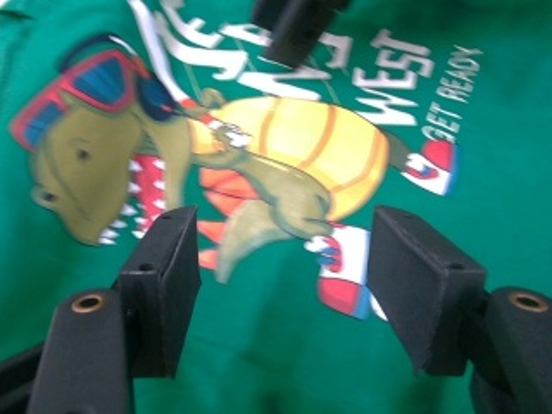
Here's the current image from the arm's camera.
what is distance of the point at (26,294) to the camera 6.0 inches.
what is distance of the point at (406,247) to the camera 3.3 inches.
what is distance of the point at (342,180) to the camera 6.9 inches.
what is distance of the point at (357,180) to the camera 6.9 inches.
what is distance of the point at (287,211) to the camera 6.7 inches.
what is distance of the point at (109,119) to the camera 7.5 inches.
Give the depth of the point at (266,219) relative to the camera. I'd estimate 6.6 inches.
